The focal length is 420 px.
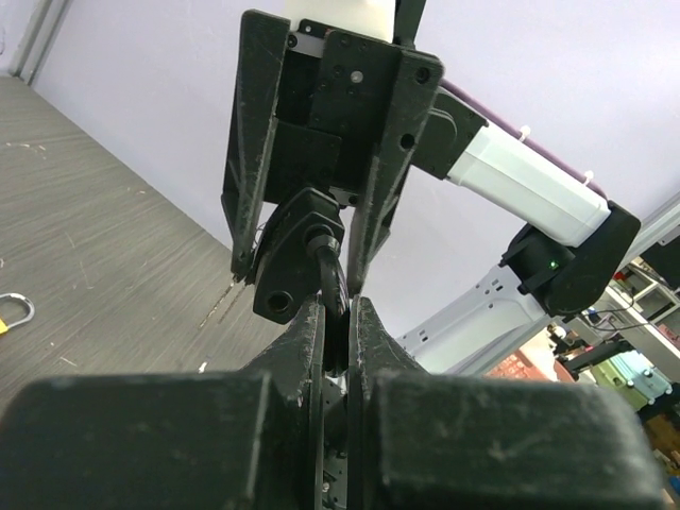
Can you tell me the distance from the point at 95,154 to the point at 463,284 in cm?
69.9

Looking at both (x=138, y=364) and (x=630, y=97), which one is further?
(x=630, y=97)

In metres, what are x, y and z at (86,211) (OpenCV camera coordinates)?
(-0.359, -0.064, 0.585)

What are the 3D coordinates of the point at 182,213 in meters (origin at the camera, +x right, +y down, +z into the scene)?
(-0.284, -0.079, 0.748)

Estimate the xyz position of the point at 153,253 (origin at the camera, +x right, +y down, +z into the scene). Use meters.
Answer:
(-0.277, -0.005, 0.617)

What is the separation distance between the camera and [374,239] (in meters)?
0.196

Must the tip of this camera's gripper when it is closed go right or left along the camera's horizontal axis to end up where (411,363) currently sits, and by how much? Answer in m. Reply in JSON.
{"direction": "right", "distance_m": 0.017}

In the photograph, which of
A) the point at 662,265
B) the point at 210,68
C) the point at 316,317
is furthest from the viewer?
the point at 662,265

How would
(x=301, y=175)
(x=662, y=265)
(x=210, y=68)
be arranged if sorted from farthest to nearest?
(x=662, y=265), (x=210, y=68), (x=301, y=175)

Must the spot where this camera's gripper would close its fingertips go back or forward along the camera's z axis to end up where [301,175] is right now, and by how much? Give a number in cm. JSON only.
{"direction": "forward", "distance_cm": 8.8}

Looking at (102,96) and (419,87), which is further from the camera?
(102,96)

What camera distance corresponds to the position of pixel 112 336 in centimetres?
47.0

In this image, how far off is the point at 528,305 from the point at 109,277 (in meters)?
0.505

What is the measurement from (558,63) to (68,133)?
802mm

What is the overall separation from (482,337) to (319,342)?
1.378ft

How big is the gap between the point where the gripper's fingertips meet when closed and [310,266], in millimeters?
32

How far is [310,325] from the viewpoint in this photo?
11.0 cm

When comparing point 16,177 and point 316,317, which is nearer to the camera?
point 316,317

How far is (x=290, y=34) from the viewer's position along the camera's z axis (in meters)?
0.206

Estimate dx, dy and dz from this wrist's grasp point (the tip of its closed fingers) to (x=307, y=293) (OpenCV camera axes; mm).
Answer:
(-12, -1, 30)

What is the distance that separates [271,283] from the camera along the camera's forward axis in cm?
18.0

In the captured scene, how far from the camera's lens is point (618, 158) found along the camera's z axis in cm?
68.7

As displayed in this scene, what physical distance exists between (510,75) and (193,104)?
53.6 centimetres

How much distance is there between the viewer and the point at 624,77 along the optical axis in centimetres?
64.2

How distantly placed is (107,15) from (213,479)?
0.876 meters

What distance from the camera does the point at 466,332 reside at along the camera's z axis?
18.78 inches

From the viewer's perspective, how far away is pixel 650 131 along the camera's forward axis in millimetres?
665
